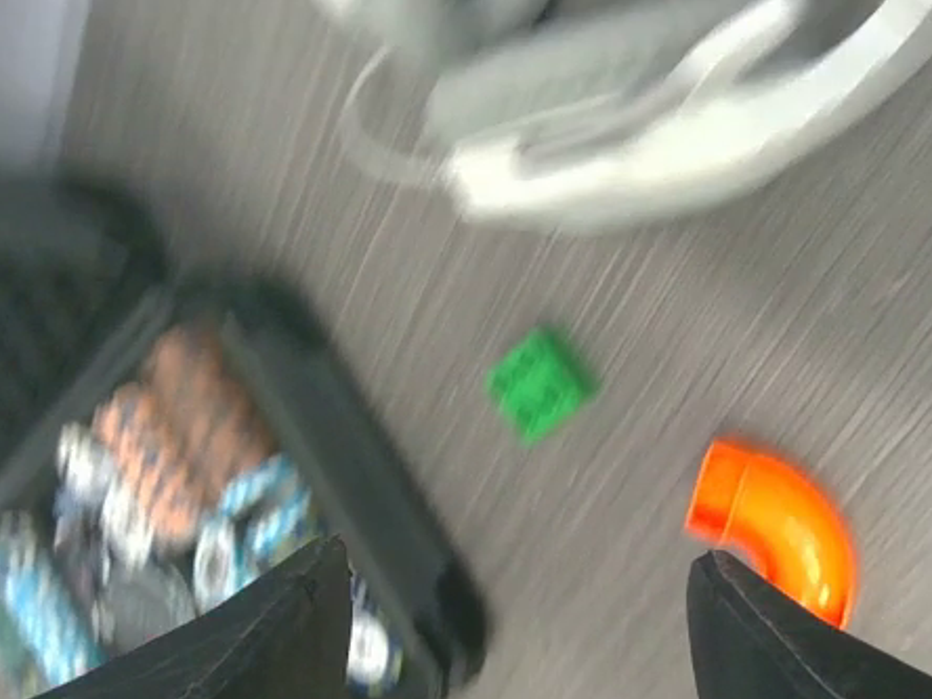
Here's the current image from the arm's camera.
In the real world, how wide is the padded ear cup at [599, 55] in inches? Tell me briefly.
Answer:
About 0.8 in, judging by the image.
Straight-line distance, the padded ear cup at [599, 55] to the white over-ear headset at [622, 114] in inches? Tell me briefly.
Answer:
It's about 0.6 in.
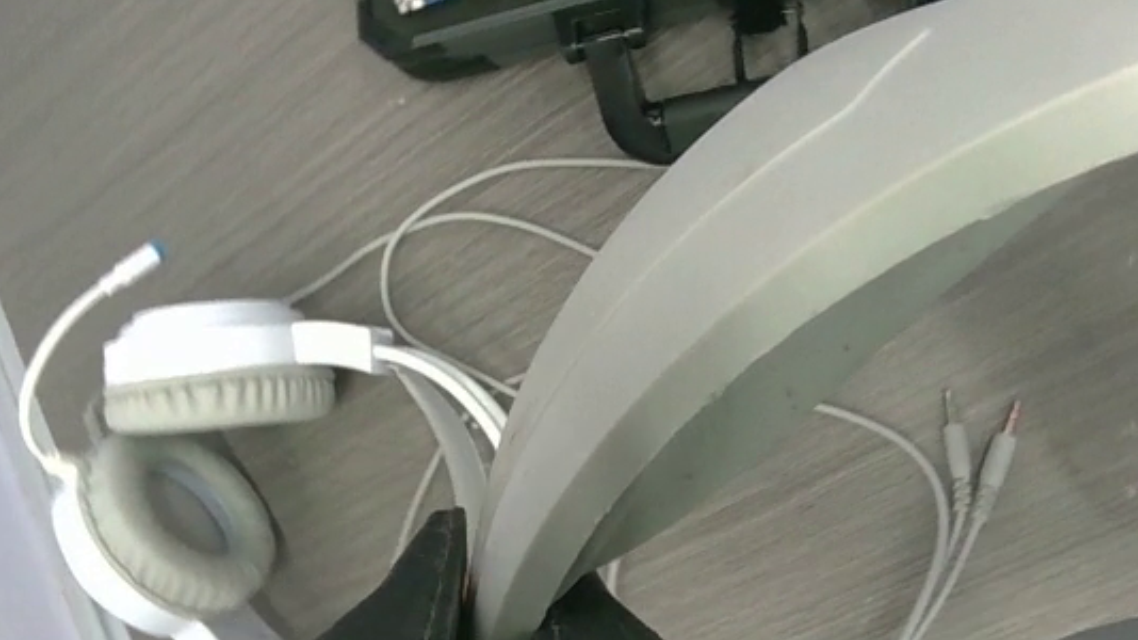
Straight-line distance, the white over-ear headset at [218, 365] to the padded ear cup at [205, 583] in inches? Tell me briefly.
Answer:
It's about 3.9 in.
